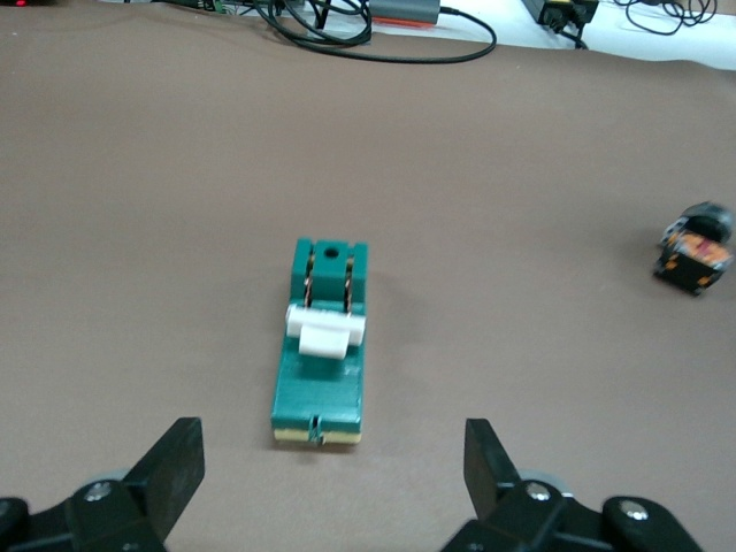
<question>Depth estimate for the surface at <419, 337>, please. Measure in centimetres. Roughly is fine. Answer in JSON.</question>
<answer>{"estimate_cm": 28}</answer>
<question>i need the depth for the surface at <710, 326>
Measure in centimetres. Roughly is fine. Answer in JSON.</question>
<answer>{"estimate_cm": 30}</answer>
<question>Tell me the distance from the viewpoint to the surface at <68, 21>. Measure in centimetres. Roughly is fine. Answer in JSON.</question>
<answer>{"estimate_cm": 51}</answer>
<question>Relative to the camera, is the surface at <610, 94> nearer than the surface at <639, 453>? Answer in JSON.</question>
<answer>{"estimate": false}</answer>
